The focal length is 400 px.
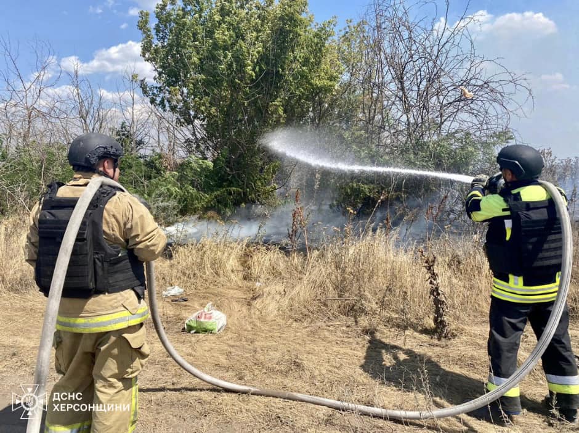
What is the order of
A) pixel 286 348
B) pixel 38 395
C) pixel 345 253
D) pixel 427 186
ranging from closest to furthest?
pixel 38 395 → pixel 286 348 → pixel 345 253 → pixel 427 186

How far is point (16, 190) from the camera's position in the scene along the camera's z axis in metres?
8.28

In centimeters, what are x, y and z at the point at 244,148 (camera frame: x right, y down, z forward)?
(-100, -150, 887)

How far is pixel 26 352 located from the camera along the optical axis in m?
4.03

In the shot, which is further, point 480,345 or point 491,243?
point 480,345

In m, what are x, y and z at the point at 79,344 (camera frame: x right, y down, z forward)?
(-1.25, 0.76, 2.37)

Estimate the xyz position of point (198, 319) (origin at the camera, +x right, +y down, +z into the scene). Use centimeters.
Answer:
(-103, 117, 453)

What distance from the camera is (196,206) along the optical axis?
8.20m

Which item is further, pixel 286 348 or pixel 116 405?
pixel 286 348

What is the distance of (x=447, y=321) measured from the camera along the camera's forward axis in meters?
4.25

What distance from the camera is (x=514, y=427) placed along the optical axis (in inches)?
113

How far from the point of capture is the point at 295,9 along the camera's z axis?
805 centimetres

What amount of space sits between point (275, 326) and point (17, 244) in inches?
179

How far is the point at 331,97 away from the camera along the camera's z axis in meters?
9.48

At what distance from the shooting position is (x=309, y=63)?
341 inches

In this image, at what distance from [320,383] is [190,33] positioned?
7.69m

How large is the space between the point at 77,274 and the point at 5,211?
25.6ft

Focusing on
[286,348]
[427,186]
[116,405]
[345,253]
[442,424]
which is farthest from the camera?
[427,186]

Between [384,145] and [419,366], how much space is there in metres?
5.07

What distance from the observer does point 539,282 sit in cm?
292

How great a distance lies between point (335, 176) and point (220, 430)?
22.3 ft

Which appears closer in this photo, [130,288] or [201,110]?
[130,288]

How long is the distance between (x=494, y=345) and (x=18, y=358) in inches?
169
